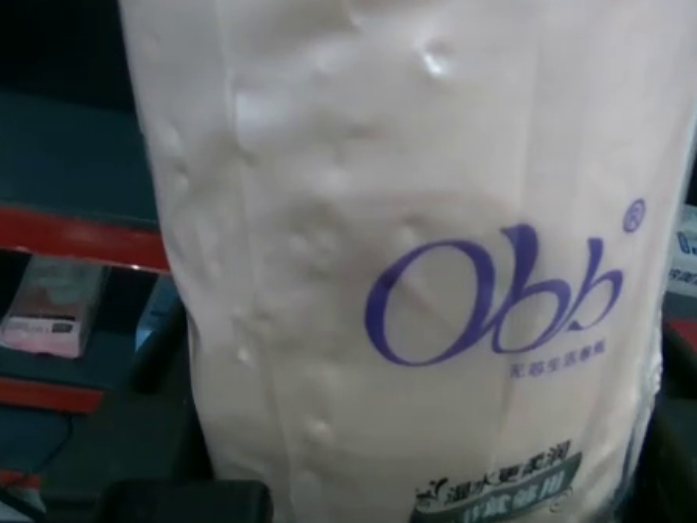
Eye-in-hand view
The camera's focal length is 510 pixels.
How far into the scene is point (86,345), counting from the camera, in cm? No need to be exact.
79
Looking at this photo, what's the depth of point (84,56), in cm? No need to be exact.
51
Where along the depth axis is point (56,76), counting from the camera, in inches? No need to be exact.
20
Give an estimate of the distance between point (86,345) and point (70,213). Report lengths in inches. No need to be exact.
16
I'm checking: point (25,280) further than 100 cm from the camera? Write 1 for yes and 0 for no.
0
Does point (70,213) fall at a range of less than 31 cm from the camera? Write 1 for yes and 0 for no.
0
